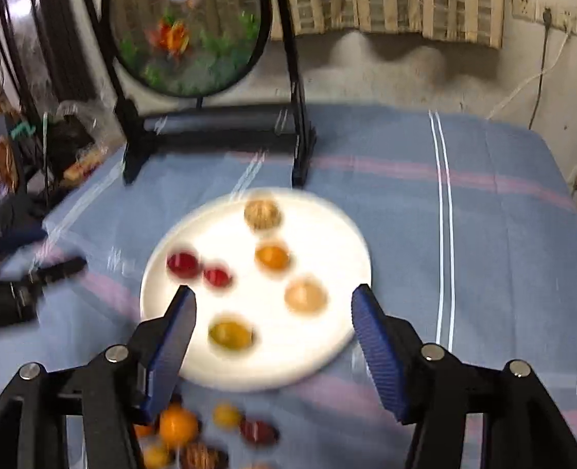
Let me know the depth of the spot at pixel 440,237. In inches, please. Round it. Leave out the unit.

14

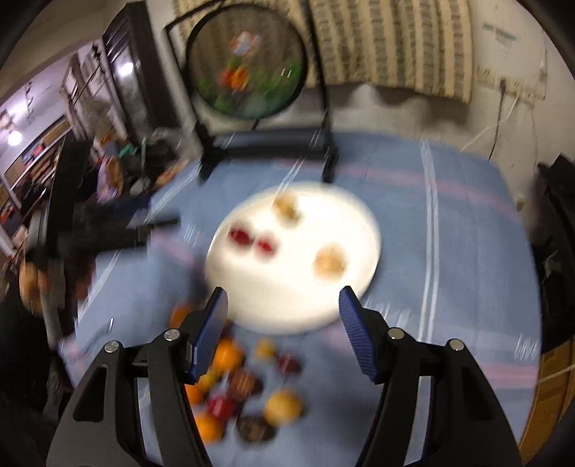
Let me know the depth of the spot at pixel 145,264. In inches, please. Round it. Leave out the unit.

15

